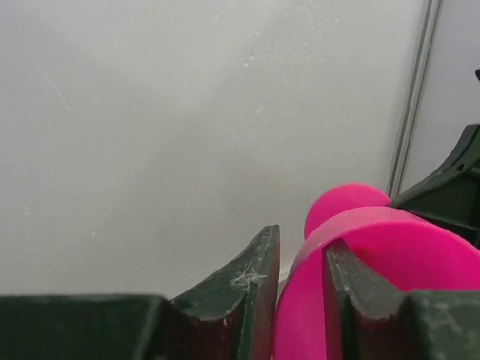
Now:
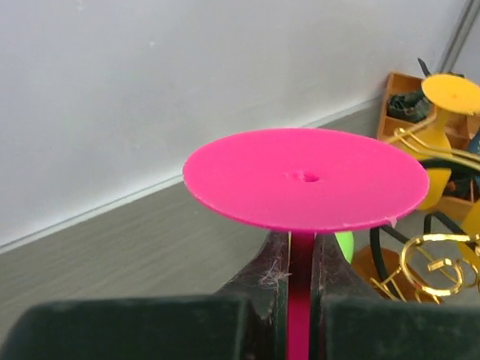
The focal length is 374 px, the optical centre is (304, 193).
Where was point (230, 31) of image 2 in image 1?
[169, 215]
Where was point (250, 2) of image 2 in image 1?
[187, 190]
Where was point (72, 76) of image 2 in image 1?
[11, 269]
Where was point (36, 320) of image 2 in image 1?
on the gripper
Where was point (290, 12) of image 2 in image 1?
[225, 194]
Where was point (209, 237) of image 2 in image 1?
out of view
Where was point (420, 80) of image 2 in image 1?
hidden
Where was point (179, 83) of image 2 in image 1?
[120, 263]
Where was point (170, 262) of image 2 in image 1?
out of view
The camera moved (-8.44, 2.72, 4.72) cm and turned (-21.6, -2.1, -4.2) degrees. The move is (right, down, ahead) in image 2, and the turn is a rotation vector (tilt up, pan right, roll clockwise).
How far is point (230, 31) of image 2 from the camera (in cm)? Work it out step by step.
In image 1: (169, 215)
Lens distortion: small
Without the rotation = (169, 215) rotated by (21.6, 2.1, 4.2) degrees = (181, 60)
Parallax in x = 181 - 230 = -49 px
Pixels from centre = 181 - 304 = -123 px
Depth = (focal length * move right - pixels from centre * move ahead) / parallax = (374 * (-8.44) - (-123) * 4.72) / (-49) = (-3156.56 - (-580.56)) / (-49) = -2576 / (-49) = 52.6 cm
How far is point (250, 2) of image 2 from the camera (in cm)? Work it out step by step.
In image 1: (187, 190)
Lens distortion: small
Without the rotation = (187, 190) rotated by (21.6, 2.1, 4.2) degrees = (199, 33)
Parallax in x = 199 - 250 = -51 px
Pixels from centre = 199 - 304 = -105 px
Depth = (focal length * move right - pixels from centre * move ahead) / parallax = (374 * (-8.44) - (-105) * 4.72) / (-51) = (-3156.56 - (-495.6)) / (-51) = -2660.96 / (-51) = 52.2 cm
